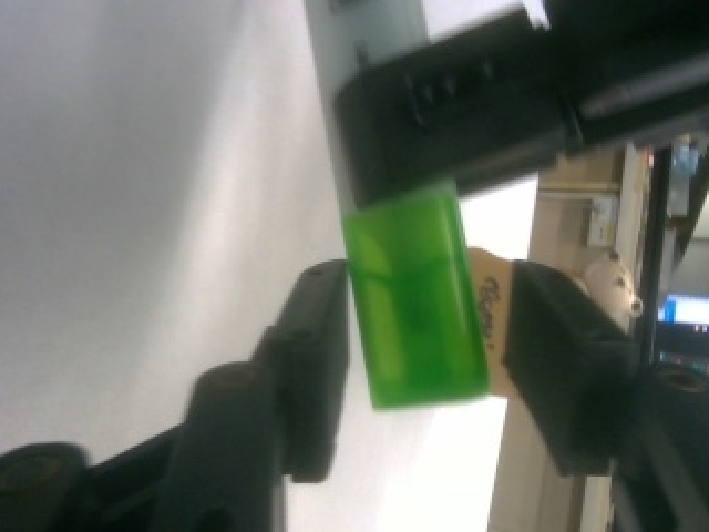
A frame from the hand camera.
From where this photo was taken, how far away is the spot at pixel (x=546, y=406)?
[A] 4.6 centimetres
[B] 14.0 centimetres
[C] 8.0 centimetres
[C] 8.0 centimetres

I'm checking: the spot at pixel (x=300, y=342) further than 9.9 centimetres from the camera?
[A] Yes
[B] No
[B] No

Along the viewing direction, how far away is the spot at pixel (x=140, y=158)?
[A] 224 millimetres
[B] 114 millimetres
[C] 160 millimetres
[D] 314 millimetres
[B] 114 millimetres

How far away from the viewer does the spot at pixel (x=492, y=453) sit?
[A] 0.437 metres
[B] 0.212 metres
[A] 0.437 metres

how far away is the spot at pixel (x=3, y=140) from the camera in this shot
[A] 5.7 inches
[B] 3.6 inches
[B] 3.6 inches

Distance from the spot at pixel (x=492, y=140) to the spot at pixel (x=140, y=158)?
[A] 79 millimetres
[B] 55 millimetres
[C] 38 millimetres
[A] 79 millimetres

